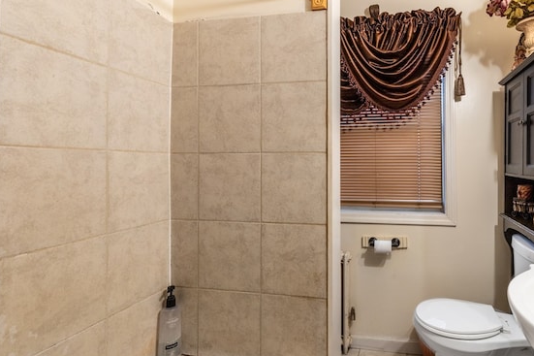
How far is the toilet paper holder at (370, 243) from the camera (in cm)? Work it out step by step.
Edge pixels: (361, 241), (408, 243)
Actual size ~ 31.2 cm
Size in pixels = sqrt((408 - 361)**2 + (243 - 241)**2) = 47 px
Focal length ~ 360 px
Depth = focal length * actual size / size in pixels = 360 * 31.2 / 47 = 239.0 cm
